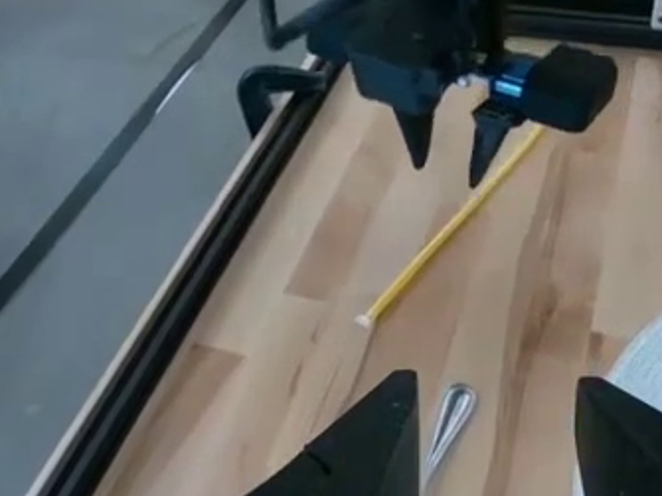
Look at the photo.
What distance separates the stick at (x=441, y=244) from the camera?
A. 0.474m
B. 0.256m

A. 0.474m

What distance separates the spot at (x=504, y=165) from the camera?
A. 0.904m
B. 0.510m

B. 0.510m

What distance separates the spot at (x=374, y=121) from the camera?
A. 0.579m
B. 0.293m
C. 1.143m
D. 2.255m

A. 0.579m

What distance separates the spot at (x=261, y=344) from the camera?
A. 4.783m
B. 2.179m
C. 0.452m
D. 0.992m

C. 0.452m

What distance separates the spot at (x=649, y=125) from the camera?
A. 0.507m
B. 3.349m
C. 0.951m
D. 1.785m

A. 0.507m

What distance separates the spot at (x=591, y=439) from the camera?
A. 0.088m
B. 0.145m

A. 0.088m

